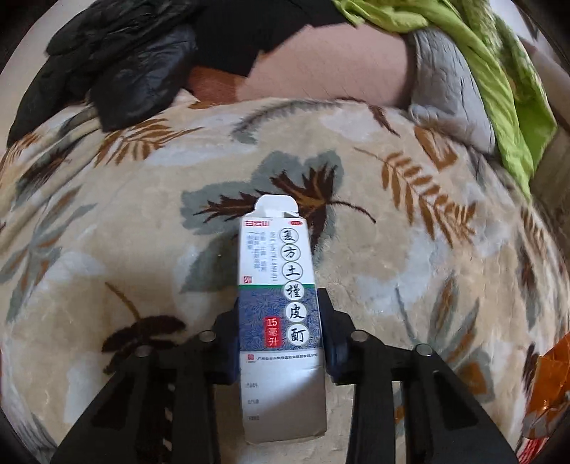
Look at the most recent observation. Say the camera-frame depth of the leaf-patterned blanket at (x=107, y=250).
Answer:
12 cm
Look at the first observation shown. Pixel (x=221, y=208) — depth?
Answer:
16 cm
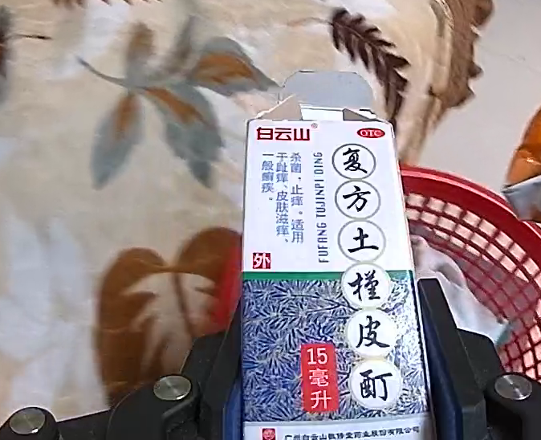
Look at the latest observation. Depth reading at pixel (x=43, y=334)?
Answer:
22 cm
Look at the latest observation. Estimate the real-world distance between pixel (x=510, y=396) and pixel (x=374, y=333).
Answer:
3 cm
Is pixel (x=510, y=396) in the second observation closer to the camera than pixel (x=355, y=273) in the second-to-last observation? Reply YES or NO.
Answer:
YES
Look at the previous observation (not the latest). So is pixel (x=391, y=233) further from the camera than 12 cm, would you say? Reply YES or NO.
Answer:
YES
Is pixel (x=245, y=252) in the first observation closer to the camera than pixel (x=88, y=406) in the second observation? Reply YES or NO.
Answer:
YES
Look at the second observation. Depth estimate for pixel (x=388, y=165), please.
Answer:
11 cm
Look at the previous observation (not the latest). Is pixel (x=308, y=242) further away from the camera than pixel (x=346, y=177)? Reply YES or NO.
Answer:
NO
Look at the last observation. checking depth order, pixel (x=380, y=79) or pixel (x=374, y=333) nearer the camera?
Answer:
pixel (x=374, y=333)
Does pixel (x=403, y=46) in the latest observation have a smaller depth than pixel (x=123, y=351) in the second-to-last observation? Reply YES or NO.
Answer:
NO
